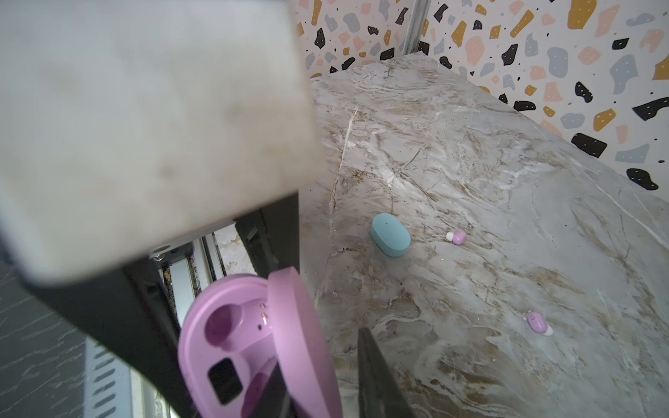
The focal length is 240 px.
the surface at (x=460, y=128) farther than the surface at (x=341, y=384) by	0.275 meters
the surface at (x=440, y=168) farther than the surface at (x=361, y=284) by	0.135 meters
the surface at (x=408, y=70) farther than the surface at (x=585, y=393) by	0.409 meters
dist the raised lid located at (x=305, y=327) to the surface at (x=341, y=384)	0.227 meters
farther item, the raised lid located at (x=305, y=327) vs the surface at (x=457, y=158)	The surface at (x=457, y=158)
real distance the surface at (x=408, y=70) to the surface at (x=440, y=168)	0.369 meters
